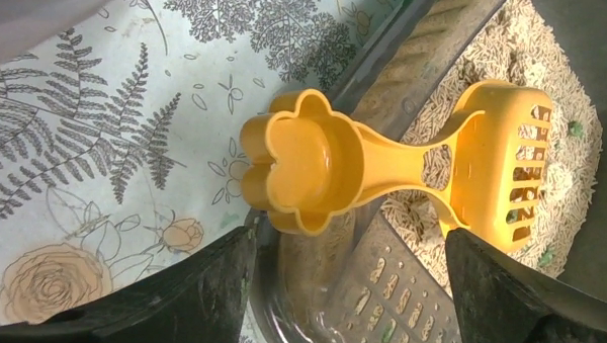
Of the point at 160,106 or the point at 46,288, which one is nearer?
the point at 46,288

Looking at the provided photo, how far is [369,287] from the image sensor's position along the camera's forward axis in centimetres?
18.3

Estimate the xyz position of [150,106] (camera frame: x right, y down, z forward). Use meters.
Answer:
(-0.074, -0.032, 0.225)

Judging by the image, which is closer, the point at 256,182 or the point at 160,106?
the point at 256,182

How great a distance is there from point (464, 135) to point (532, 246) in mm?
156

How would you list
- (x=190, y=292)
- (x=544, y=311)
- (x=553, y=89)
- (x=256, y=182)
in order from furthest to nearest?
(x=553, y=89) → (x=256, y=182) → (x=190, y=292) → (x=544, y=311)

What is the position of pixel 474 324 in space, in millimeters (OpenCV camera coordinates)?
(47, 42, 113)

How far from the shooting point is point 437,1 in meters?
0.222

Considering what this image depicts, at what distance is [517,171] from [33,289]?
232mm

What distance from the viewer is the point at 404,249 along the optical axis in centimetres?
20.0

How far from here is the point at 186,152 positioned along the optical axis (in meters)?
0.230

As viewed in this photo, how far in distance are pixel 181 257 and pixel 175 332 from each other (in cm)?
14.1

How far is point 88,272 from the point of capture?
8.08 inches

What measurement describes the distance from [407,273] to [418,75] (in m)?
0.091

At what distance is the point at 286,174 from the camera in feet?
0.427

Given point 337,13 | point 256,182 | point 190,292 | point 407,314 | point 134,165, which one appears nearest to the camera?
point 190,292

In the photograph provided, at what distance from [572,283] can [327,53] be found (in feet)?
0.845

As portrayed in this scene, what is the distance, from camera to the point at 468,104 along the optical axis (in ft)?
0.735

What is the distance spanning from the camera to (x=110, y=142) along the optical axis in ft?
0.708

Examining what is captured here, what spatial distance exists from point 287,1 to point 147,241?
0.517ft

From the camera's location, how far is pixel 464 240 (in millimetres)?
127

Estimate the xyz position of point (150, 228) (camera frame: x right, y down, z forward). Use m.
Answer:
(-0.073, 0.028, 0.219)

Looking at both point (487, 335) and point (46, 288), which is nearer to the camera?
point (487, 335)
